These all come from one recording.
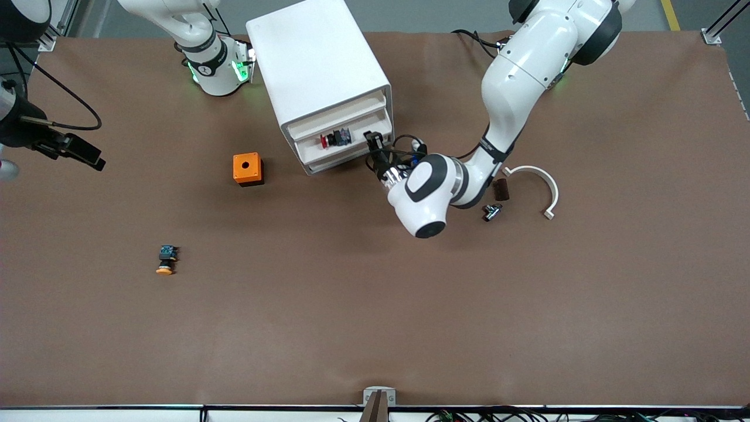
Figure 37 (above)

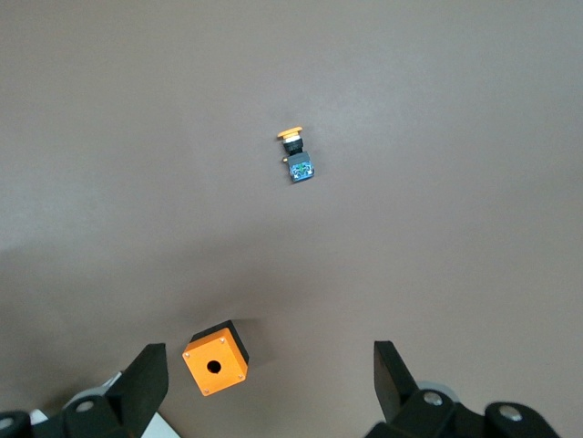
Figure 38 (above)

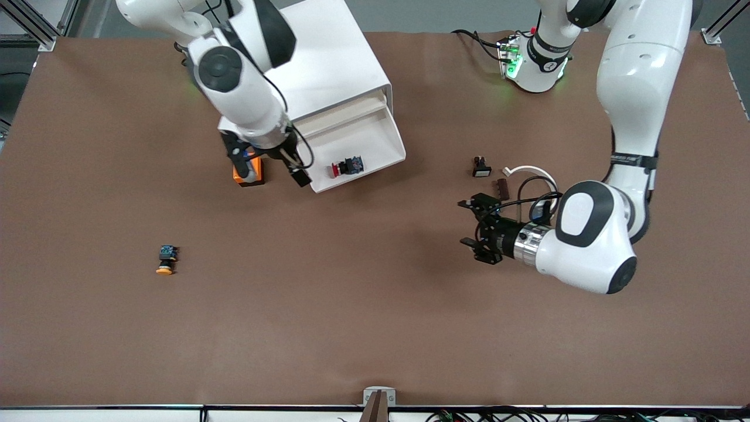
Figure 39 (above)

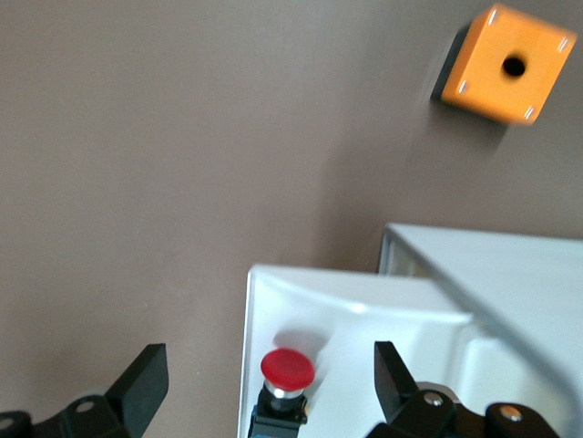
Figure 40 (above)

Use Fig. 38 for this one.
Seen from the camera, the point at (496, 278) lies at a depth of 58.5 cm.
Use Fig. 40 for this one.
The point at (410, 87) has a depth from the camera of 35.9 cm.
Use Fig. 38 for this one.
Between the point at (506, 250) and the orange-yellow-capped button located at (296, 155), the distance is 38.1 cm.
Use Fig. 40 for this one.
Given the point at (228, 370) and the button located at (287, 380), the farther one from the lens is the point at (228, 370).
